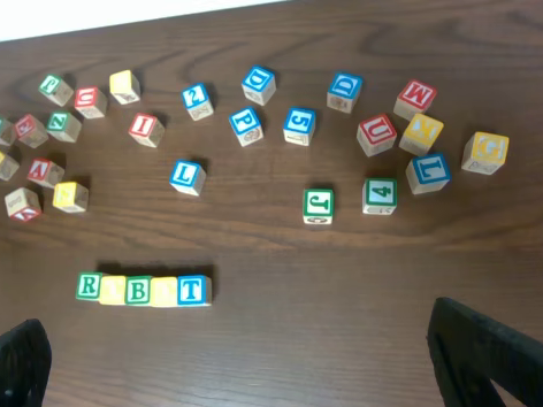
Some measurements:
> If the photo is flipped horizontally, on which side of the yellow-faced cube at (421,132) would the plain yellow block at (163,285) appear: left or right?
Right
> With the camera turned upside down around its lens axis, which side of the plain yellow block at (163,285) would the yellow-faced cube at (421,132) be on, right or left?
Left
